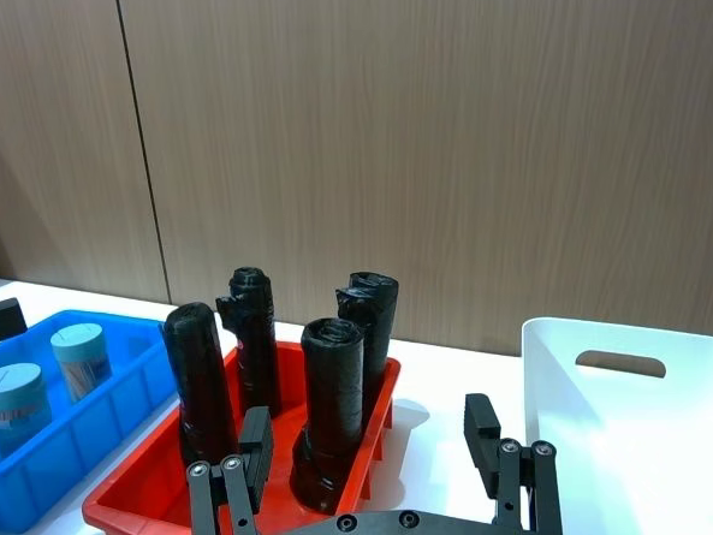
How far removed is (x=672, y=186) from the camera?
1.613 ft

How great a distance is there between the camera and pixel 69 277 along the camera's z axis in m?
0.81

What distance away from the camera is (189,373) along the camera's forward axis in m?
0.37

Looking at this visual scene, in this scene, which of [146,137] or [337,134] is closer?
[337,134]

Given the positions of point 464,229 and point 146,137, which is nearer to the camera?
point 464,229

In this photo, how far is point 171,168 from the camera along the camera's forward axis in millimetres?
675

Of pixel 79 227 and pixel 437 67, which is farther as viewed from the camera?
pixel 79 227

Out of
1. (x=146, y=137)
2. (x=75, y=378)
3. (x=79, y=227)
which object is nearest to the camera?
(x=75, y=378)

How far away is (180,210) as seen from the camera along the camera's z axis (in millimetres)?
696

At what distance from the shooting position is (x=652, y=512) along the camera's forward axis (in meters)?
0.39

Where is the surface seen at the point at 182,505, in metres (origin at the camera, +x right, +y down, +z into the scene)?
(-0.147, 0.201, 0.397)

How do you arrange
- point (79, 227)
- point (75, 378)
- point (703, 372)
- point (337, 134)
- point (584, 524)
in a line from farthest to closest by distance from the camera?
point (79, 227) → point (337, 134) → point (75, 378) → point (703, 372) → point (584, 524)

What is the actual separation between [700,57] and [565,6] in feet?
0.44

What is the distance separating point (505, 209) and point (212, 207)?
40.1 cm

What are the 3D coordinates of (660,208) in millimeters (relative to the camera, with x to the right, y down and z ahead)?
(326, -63, 503)

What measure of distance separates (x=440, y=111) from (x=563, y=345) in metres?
0.29

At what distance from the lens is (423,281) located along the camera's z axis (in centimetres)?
61.9

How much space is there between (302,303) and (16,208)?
531 mm

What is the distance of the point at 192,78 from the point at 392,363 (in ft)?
1.47

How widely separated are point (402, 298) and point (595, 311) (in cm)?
23.7

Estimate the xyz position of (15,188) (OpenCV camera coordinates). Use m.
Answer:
(-0.566, -0.132, 0.778)

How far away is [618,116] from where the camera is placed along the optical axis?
484mm

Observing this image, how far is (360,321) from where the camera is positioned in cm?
42.9
